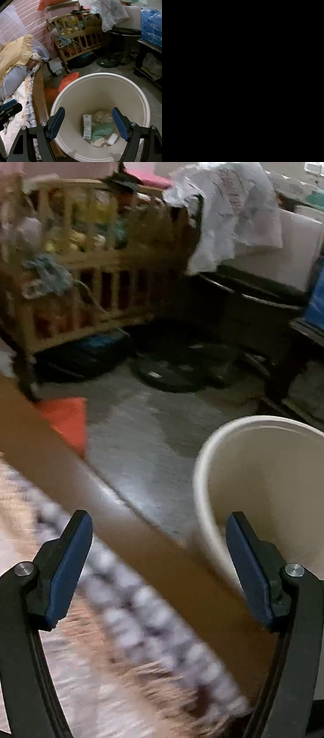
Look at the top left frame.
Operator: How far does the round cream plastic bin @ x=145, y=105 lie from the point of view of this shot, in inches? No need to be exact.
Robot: about 5 inches
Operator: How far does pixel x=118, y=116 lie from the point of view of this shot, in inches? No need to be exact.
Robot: about 3 inches
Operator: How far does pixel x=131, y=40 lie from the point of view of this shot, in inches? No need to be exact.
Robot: about 33 inches
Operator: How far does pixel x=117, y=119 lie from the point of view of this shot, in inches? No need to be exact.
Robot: about 3 inches
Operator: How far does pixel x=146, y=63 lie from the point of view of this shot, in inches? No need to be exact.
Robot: about 22 inches
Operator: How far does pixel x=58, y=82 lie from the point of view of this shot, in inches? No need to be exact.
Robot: about 41 inches
